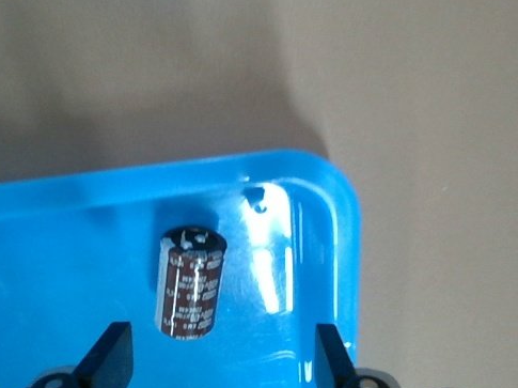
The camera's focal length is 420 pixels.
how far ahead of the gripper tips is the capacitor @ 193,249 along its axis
2.3 centimeters
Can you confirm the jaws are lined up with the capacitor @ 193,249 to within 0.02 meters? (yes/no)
no
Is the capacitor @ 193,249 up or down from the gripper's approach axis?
up
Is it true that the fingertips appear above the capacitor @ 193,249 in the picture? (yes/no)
no
